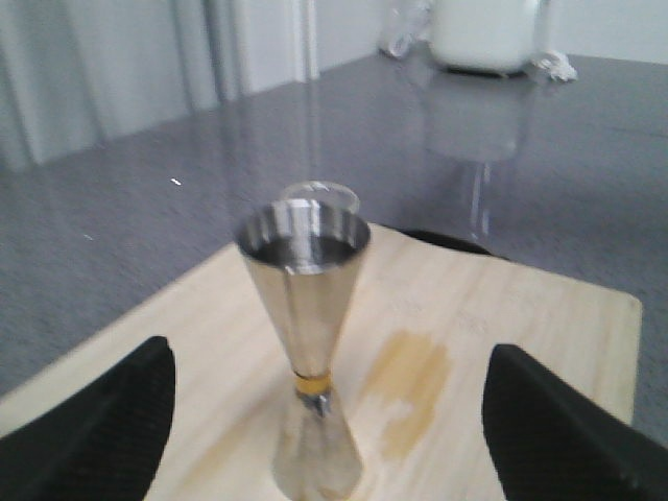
The side offset from the fingertips to the jigger works out to 0.010 meters to the left.
Along the gripper's pointing direction, the jigger lies ahead of the fingertips by 0.082 meters.
